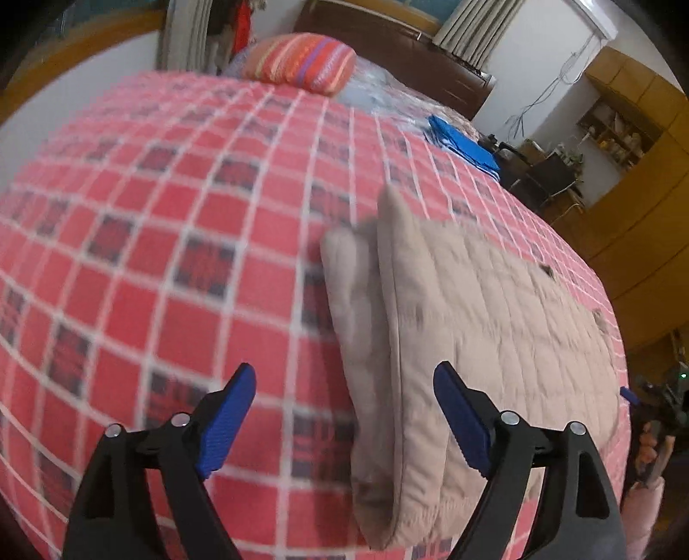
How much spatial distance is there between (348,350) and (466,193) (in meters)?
0.324

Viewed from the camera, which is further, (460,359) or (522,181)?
(522,181)

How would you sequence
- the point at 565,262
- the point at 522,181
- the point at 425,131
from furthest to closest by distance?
the point at 522,181
the point at 425,131
the point at 565,262

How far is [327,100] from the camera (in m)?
0.350

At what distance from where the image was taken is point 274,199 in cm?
20.9

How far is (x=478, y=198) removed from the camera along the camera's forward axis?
1.187 feet

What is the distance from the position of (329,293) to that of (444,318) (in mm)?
82

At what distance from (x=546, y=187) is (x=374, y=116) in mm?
2101

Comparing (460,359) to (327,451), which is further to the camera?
(460,359)

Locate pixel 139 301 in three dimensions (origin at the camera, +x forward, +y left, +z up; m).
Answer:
(0.133, 0.132, -0.006)

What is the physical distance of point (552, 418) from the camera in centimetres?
17.5

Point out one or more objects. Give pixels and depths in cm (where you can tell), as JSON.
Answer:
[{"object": "striped red pillow", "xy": [302, 60]}, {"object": "beige quilted garment", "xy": [487, 319], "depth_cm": 20.0}, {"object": "dark headboard", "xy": [405, 48]}, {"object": "red checked bedspread", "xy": [172, 241], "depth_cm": 15.8}, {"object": "blue folded cloth", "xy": [463, 147], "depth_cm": 117.8}]

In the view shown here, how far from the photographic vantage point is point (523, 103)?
5.219 ft

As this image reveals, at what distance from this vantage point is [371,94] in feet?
4.124

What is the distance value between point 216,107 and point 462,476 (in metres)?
0.446

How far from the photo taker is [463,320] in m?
0.186

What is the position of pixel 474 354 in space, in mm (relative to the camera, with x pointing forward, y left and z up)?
(175, -97, -46)

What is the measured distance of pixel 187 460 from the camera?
0.052m
